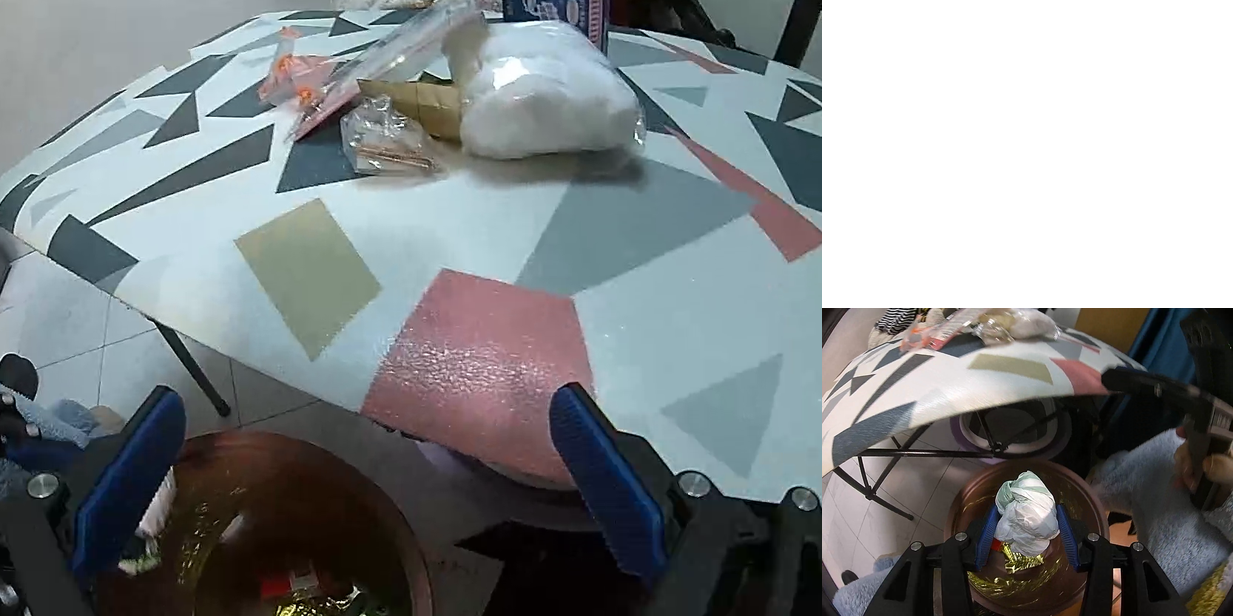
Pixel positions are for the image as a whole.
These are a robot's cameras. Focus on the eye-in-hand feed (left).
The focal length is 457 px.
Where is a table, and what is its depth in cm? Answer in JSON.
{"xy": [517, 249], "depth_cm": 18.7}
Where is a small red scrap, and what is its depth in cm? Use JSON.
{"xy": [272, 585], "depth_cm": 40.2}
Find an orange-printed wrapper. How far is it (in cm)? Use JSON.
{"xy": [306, 82], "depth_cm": 32.1}
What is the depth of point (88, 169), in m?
0.347
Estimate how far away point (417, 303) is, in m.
0.175
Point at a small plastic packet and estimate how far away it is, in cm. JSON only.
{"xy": [386, 138], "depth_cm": 23.0}
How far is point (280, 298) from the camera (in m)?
0.189
